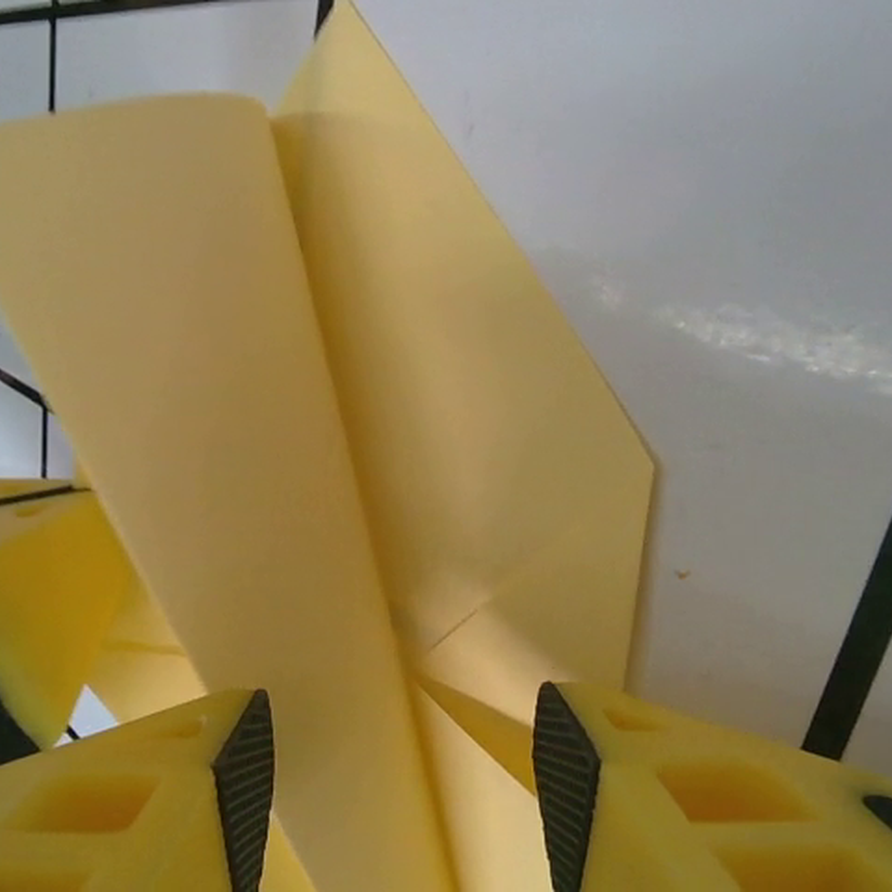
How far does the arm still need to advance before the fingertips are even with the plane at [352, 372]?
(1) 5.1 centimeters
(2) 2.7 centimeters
1
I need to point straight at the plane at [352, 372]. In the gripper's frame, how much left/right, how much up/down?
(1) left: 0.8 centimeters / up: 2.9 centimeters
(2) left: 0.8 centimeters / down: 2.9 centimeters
1
